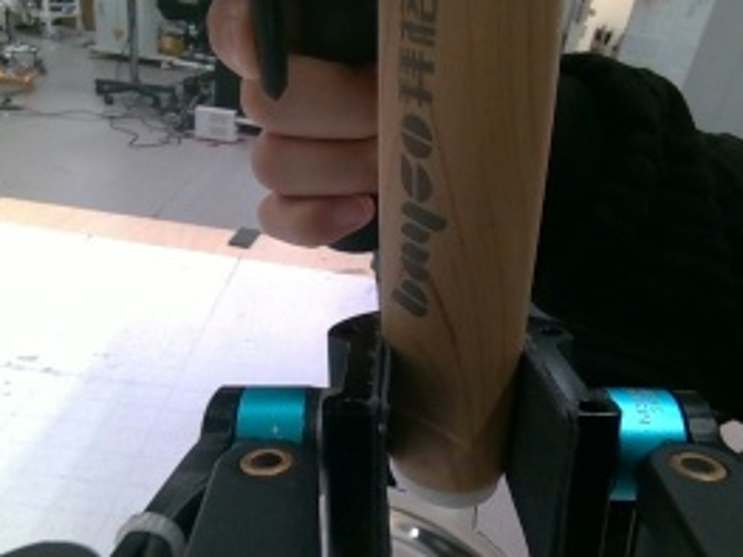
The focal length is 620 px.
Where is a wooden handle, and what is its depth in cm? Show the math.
Pixel: (478, 207)
Edges: (382, 251), (532, 251)
Span in the image = 532 - 382 = 150 px
Real span ≈ 2.1 cm
Depth = focal length * real span / span in the image = 620 * 2.1 / 150 = 8.7 cm
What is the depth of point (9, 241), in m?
0.486
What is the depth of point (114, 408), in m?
0.335
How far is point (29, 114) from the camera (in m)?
3.014
